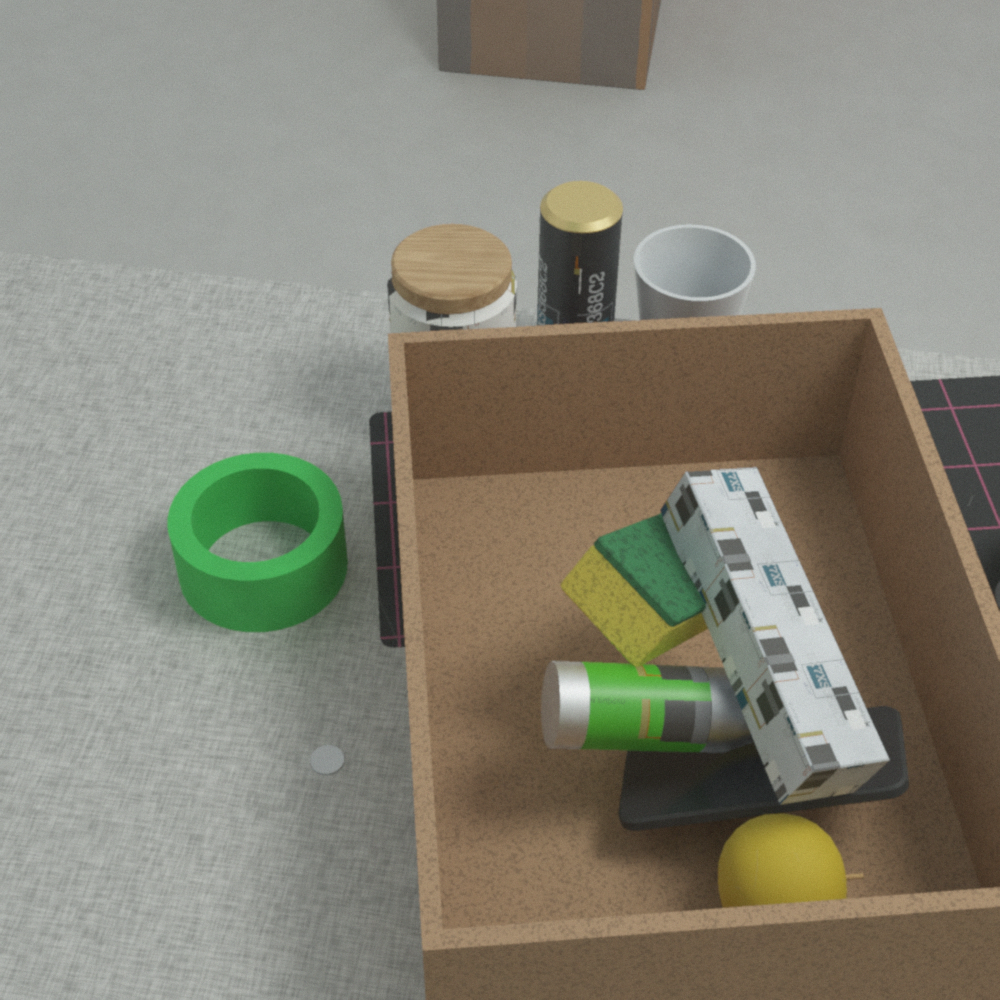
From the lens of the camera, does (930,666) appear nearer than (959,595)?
No

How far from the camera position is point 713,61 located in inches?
105.07

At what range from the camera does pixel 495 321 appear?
3.211ft

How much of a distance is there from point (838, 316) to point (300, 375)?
371 mm

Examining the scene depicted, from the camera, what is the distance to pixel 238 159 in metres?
2.468

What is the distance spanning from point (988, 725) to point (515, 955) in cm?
27.9

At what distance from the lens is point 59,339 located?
1.124 metres

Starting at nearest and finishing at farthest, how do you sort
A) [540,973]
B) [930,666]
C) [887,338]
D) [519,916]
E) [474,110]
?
[540,973], [519,916], [930,666], [887,338], [474,110]

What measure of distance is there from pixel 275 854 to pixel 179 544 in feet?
0.641

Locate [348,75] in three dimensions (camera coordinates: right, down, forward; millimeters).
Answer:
(-251, -703, 2634)

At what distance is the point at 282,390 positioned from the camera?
108.9 cm

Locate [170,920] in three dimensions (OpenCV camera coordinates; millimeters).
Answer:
(-169, 216, 816)

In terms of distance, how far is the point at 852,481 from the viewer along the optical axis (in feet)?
3.339

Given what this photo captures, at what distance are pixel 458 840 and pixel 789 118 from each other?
1946mm

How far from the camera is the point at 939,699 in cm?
87.4

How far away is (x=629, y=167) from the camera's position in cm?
245.9

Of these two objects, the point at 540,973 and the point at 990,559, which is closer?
the point at 540,973

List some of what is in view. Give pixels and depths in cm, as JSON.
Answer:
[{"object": "box", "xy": [772, 637], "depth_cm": 78.2}]
